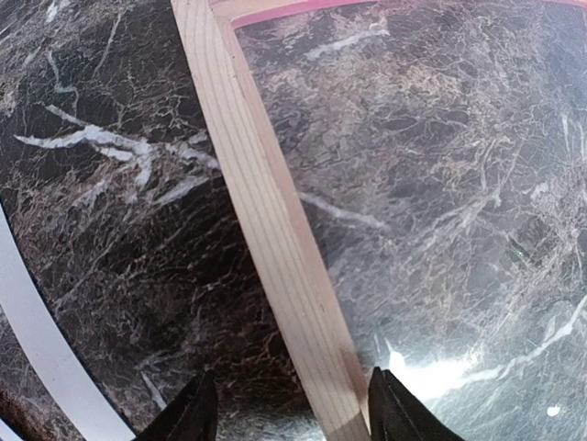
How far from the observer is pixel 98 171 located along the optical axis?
108mm

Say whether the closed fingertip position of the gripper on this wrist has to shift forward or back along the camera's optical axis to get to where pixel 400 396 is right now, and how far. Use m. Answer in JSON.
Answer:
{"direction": "back", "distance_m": 0.022}

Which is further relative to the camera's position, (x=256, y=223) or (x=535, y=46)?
(x=535, y=46)

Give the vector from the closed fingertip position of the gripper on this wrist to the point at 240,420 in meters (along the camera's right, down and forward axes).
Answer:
(-0.019, 0.021, 0.009)

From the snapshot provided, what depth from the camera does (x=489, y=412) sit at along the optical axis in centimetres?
10.5

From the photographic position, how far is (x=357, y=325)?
0.11 m

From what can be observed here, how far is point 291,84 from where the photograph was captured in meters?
0.11

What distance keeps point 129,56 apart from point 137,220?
73 mm

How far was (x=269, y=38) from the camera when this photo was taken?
4.56 inches

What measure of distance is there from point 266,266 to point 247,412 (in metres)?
0.06

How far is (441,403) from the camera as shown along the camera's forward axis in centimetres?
10.5

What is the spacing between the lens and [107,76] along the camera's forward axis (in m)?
0.11

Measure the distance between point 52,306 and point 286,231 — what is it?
0.10 metres

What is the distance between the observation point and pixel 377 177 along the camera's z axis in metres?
0.11

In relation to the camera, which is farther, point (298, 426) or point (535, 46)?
point (535, 46)

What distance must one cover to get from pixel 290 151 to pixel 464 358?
109mm

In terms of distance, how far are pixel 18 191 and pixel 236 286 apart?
109 mm

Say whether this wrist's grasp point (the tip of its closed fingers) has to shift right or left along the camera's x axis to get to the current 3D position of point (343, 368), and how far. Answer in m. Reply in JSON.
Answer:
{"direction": "right", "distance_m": 0.018}

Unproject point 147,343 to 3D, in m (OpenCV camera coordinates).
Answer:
(-0.051, 0.045, 0.103)

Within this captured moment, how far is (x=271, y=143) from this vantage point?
0.366 ft

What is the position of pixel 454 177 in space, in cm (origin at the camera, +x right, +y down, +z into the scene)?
(6.8, -1.8, 11.4)

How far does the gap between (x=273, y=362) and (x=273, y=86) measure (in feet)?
0.34

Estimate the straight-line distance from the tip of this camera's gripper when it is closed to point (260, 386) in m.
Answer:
0.02

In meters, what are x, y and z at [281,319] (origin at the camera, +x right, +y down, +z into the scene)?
(-0.001, 0.032, 0.101)
